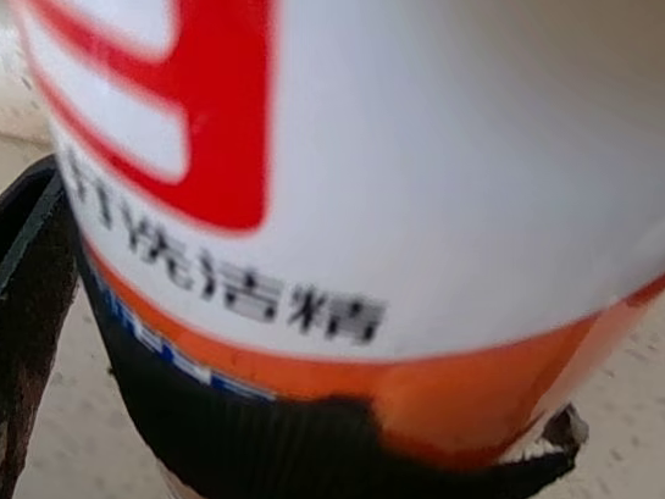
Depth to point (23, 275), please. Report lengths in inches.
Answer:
It's roughly 3.7 inches from the lens.
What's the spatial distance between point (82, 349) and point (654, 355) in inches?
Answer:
It comes to 5.8 inches.
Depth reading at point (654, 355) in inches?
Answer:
The depth is 8.3 inches.
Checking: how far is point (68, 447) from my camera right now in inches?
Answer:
About 7.2 inches.
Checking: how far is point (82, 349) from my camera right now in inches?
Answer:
Roughly 7.7 inches.
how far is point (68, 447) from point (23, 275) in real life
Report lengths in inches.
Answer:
Best guess: 4.0 inches.
